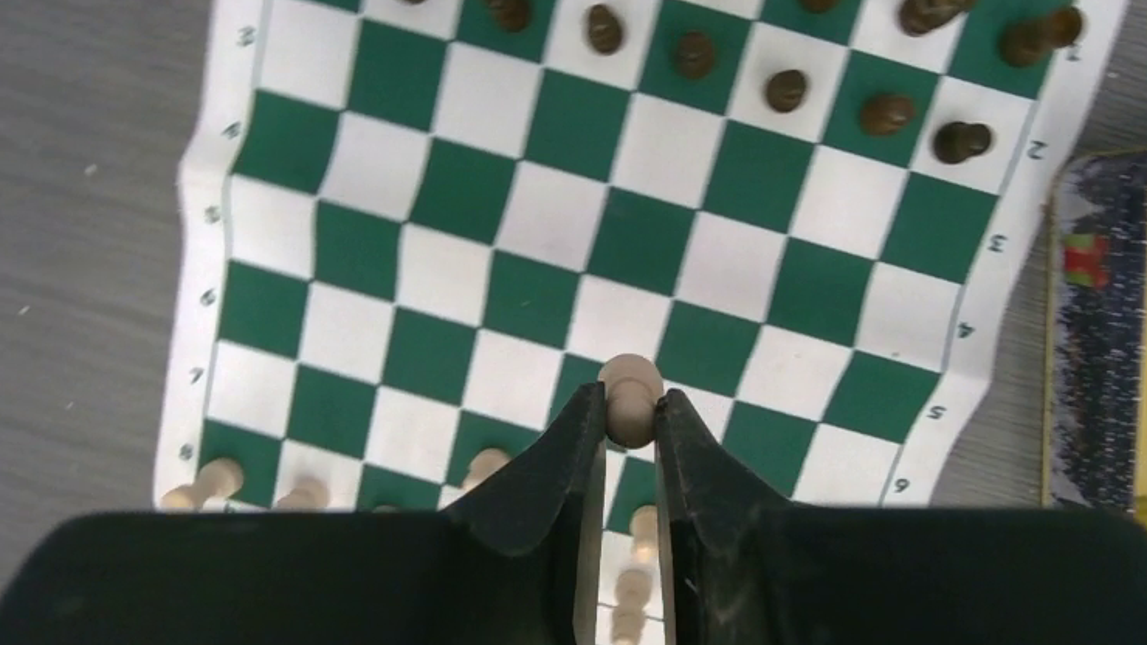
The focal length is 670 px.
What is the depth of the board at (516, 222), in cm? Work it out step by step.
Real span ≈ 34.8 cm
Edges: (185, 222), (1037, 222)
Span in pixels = 1037 - 185 = 852 px
Depth = focal length * real span / span in pixels = 670 * 34.8 / 852 = 27.4 cm
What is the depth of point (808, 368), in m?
0.276
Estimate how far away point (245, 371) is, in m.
0.291
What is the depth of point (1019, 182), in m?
0.259
